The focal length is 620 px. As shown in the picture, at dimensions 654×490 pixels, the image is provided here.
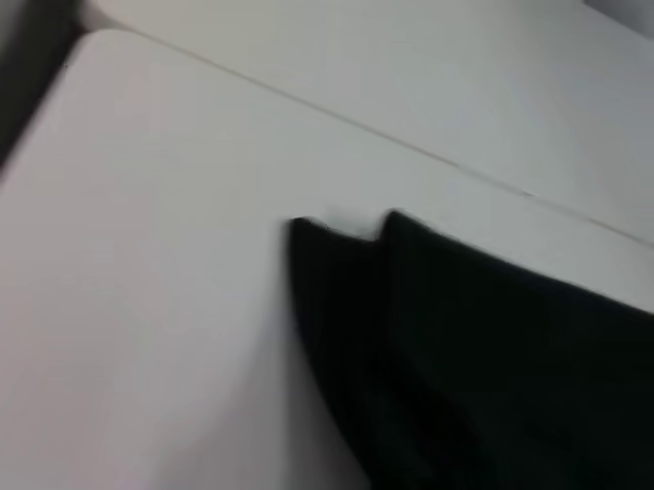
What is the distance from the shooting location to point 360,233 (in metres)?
0.345

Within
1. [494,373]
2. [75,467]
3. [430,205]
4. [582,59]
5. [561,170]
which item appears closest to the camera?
[75,467]

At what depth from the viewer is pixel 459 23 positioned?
2.025 feet

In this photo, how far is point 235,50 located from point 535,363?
0.862ft

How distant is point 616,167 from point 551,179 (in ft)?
0.383

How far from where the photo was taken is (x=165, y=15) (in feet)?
1.276

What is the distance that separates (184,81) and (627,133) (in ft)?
1.568

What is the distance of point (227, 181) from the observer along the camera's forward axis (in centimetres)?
32.2

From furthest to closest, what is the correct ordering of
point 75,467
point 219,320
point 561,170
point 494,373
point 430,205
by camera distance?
point 561,170, point 430,205, point 494,373, point 219,320, point 75,467

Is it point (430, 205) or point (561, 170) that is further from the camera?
point (561, 170)

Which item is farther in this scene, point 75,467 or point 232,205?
point 232,205

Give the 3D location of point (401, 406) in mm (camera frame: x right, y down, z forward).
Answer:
(36, 71, 280)

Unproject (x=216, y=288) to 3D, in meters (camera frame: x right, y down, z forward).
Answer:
(-0.046, 0.018, 0.274)

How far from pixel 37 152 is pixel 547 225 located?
1.081 feet

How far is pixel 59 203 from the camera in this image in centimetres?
26.4

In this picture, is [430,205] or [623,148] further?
[623,148]

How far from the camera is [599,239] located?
46.3cm

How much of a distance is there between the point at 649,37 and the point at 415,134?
2.444 feet

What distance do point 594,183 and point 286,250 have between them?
327mm

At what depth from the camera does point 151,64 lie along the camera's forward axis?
35.5 cm

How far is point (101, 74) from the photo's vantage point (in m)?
0.330

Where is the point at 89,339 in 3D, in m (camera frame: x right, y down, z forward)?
(-0.085, 0.034, 0.231)

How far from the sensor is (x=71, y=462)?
20.1 cm
